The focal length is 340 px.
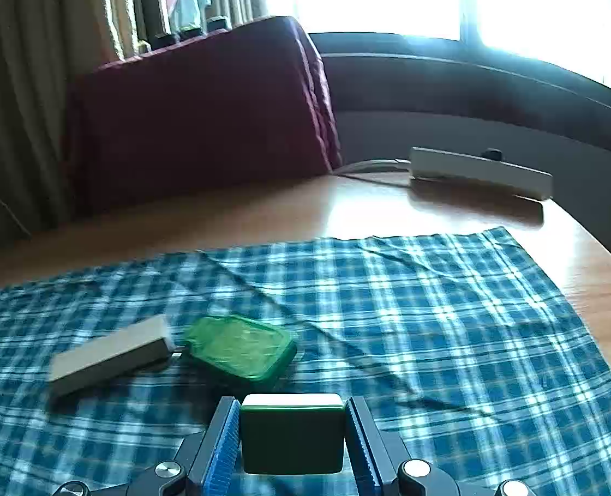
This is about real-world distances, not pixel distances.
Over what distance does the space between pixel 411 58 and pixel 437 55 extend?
82 mm

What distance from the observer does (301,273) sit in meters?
0.256

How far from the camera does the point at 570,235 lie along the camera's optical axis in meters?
0.290

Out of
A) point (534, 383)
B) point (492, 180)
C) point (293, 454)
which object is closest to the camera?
point (293, 454)

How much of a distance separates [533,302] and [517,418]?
0.331ft

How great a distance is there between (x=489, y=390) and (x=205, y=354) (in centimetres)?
15.7

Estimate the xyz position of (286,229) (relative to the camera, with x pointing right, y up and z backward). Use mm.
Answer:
(-18, 18, -321)

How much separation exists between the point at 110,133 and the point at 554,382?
619 millimetres

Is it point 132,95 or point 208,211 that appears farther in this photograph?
point 132,95

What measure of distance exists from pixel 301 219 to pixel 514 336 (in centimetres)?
22.4

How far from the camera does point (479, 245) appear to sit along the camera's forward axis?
27.5 centimetres

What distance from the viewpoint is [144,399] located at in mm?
162

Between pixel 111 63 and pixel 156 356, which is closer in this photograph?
pixel 156 356

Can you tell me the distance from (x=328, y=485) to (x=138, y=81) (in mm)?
548

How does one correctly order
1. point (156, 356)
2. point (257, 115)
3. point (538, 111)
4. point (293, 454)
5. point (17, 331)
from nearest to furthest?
point (293, 454) → point (156, 356) → point (17, 331) → point (257, 115) → point (538, 111)

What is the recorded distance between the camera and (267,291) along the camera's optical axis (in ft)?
0.784

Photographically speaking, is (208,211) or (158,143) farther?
(158,143)

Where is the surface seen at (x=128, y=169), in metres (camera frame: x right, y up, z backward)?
(-0.280, 0.139, -0.479)

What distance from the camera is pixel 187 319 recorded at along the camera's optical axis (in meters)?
0.220

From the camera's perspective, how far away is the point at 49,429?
0.459 ft

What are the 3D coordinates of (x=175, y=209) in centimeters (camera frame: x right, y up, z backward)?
(-16.6, 5.5, -40.9)

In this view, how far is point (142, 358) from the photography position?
17.9cm

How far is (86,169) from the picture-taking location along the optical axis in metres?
0.489
